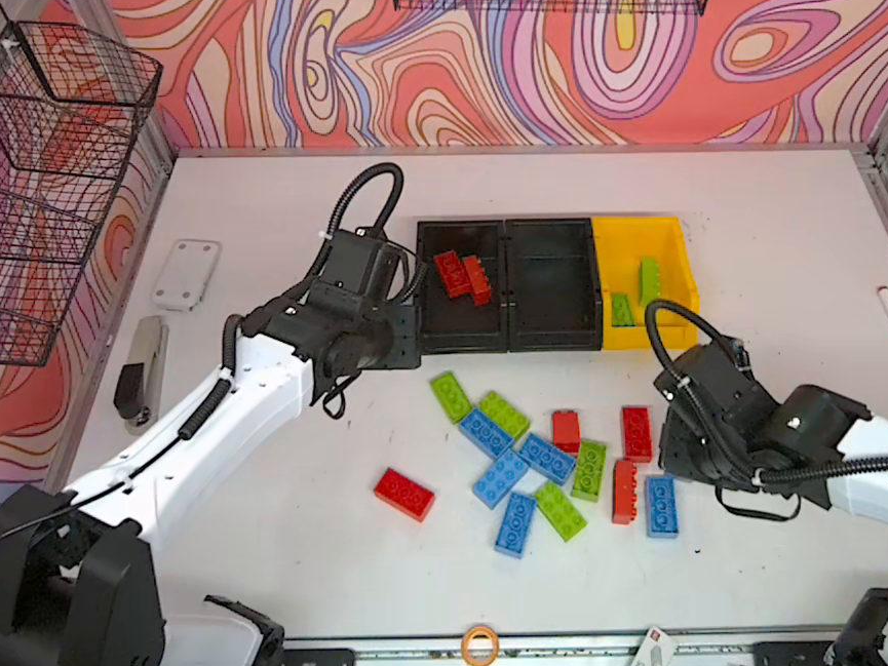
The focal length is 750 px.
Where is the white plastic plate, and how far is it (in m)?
(190, 267), 1.073 m
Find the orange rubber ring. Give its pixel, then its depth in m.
(479, 630), 0.772 m
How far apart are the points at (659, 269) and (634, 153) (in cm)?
28.6
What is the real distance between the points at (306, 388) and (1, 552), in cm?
21.1
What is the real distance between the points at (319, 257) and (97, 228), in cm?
23.0
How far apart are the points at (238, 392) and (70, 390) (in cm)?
62.3
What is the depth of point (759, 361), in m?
0.995
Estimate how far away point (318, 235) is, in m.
0.673
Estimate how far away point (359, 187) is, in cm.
67.4
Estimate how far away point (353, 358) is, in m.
0.633
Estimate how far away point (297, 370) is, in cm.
55.9
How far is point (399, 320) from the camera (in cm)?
77.4
